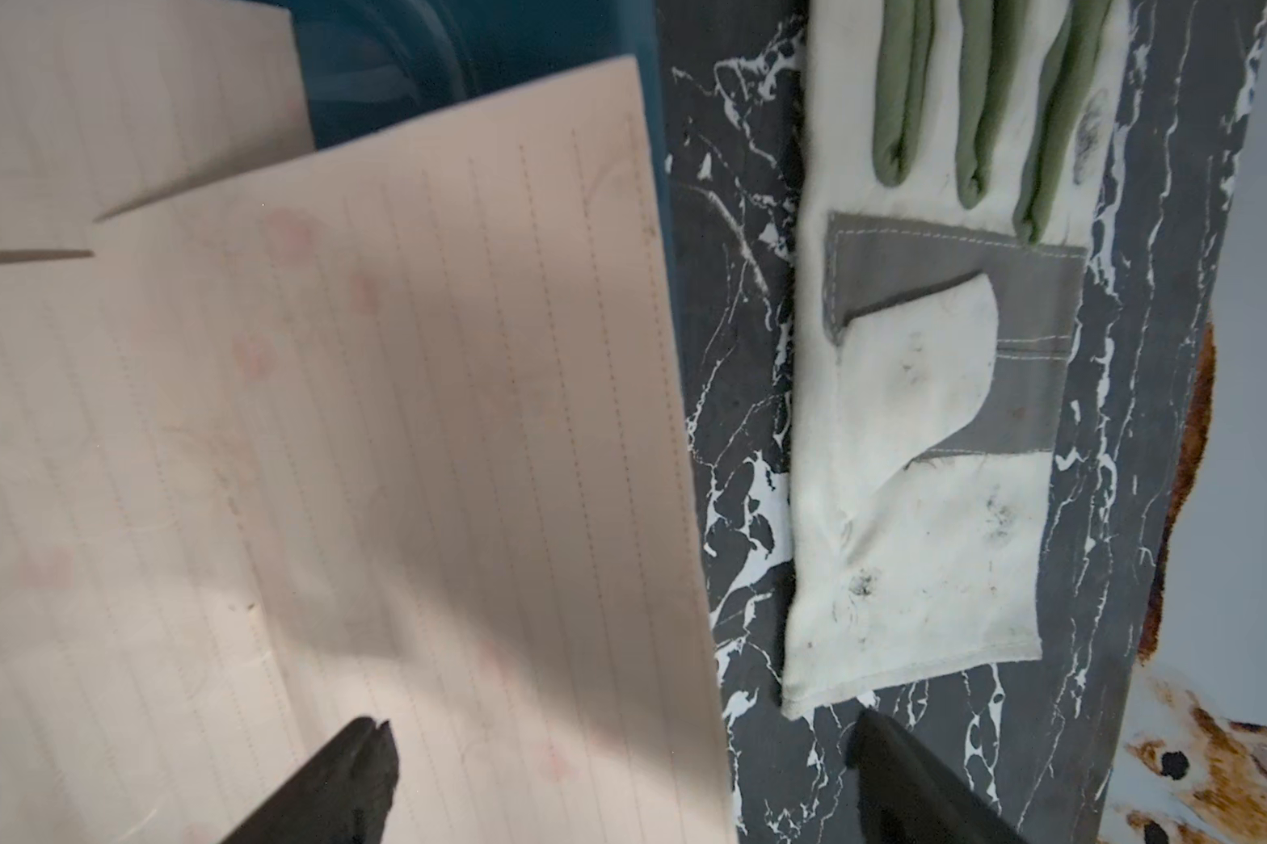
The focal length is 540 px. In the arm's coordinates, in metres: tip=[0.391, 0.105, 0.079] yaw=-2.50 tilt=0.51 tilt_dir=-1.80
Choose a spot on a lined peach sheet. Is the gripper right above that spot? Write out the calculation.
Lined peach sheet: at (63, 102)
Where the gripper would land: (621, 732)
Gap right in the image ≈ -0.086 m
Gap up in the image ≈ 0.104 m
Image right, in the arm's axes = (cos(yaw), sin(yaw)) = (cos(-2.50), sin(-2.50)) = (-0.801, -0.598)
Image up, in the arm's axes = (-sin(yaw), cos(yaw)) = (0.598, -0.801)
Move = gap right * image right + gap up * image up = -0.086 * (-0.801, -0.598) + 0.104 * (0.598, -0.801) = (0.131, -0.032) m
Goal = tip + move = (0.391, 0.105) + (0.131, -0.032) = (0.522, 0.073) m
Distance to move = sqrt(0.131^2 + (-0.032)^2) = 0.135 m
Lined up (within 0.02 m)? 0.135 >= 0.02, so no
